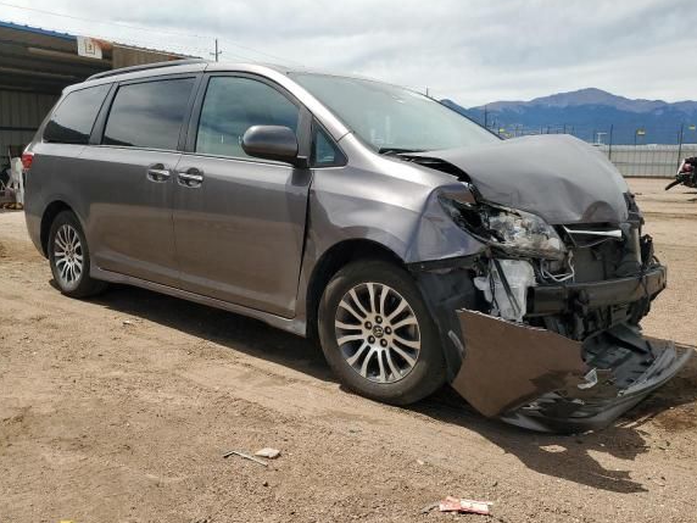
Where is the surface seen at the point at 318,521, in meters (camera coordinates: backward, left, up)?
(-2.51, 0.11, -0.97)

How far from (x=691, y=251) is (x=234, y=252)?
23.2ft

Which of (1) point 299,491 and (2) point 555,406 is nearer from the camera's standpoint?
(1) point 299,491

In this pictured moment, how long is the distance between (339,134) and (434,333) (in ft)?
4.24

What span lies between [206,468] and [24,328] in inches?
111

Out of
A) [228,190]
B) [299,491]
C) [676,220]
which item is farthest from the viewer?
[676,220]

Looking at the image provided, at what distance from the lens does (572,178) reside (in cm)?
370

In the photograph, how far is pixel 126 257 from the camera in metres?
5.18

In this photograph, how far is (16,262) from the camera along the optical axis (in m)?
7.87

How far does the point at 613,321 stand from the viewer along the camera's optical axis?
3732 mm

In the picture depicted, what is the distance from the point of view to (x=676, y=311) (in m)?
5.83

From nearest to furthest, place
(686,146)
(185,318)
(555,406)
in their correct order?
1. (555,406)
2. (185,318)
3. (686,146)

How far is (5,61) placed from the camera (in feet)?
79.9

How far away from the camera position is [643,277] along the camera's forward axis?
3.82 metres

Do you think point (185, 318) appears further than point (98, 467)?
Yes

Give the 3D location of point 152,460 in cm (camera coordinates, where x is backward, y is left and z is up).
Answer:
(-296, 86, -88)

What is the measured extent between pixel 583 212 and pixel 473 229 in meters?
0.68

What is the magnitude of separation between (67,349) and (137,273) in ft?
2.68

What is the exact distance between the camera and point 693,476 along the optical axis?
2930 millimetres

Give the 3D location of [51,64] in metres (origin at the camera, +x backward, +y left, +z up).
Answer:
(-24.65, 10.91, 7.26)

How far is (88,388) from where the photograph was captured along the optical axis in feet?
12.6

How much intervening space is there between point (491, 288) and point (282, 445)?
125 centimetres
